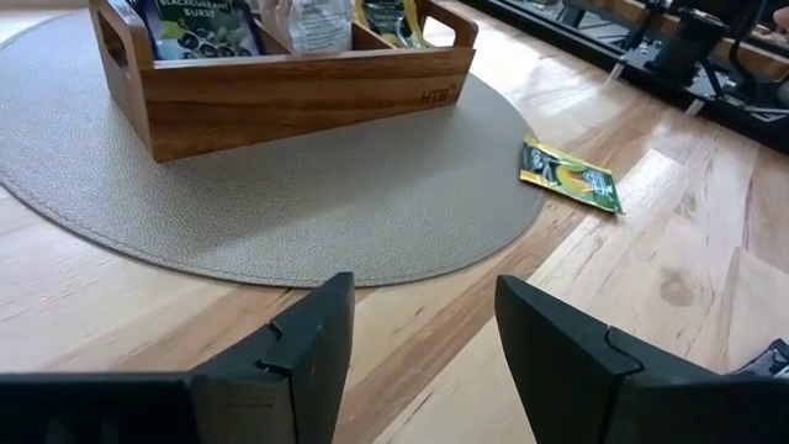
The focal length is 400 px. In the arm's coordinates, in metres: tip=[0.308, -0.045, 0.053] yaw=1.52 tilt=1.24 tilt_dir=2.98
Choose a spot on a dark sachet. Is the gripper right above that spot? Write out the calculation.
Dark sachet: at (199, 28)
Spot straight below the gripper: (379, 391)
Gap right in the image ≈ -0.124 m
Gap up in the image ≈ 0.167 m
Image right, in the arm's axes = (cos(yaw), sin(yaw)) = (cos(1.52), sin(1.52)) = (0.051, 0.999)
Image up, in the arm's axes = (-sin(yaw), cos(yaw)) = (-0.999, 0.051)
Move = gap right · image right + gap up · image up = -0.124 · (0.051, 0.999) + 0.167 · (-0.999, 0.051) = (-0.173, -0.115) m
New position = tip + move = (0.308, -0.045) + (-0.173, -0.115) = (0.135, -0.160) m
Distance to move = √((-0.173)² + (-0.115)²) = 0.208 m
Lined up (within 0.02 m)? 0.208 ≥ 0.02, so no
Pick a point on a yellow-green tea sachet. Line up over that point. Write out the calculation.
Yellow-green tea sachet: at (555, 170)
Spot straight below the gripper: (379, 391)
Gap right in the image ≈ 0.122 m
Gap up in the image ≈ 0.177 m
Image right, in the arm's axes = (cos(yaw), sin(yaw)) = (cos(1.52), sin(1.52)) = (0.051, 0.999)
Image up, in the arm's axes = (-sin(yaw), cos(yaw)) = (-0.999, 0.051)
Move = gap right · image right + gap up · image up = 0.122 · (0.051, 0.999) + 0.177 · (-0.999, 0.051) = (-0.171, 0.131) m
New position = tip + move = (0.308, -0.045) + (-0.171, 0.131) = (0.137, 0.086) m
Distance to move = √((-0.171)² + 0.131²) = 0.215 m
Lined up before moving (within 0.02 m)? 0.215 ≥ 0.02, so no
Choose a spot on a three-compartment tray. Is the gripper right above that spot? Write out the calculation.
Three-compartment tray: at (204, 105)
Spot straight below the gripper: (379, 391)
Gap right in the image ≈ -0.104 m
Gap up in the image ≈ 0.121 m
Image right, in the arm's axes = (cos(yaw), sin(yaw)) = (cos(1.52), sin(1.52)) = (0.051, 0.999)
Image up, in the arm's axes = (-sin(yaw), cos(yaw)) = (-0.999, 0.051)
Move = gap right · image right + gap up · image up = -0.104 · (0.051, 0.999) + 0.121 · (-0.999, 0.051) = (-0.126, -0.098) m
New position = tip + move = (0.308, -0.045) + (-0.126, -0.098) = (0.182, -0.143) m
Distance to move = √((-0.126)² + (-0.098)²) = 0.160 m
Lined up (within 0.02 m)? 0.160 ≥ 0.02, so no
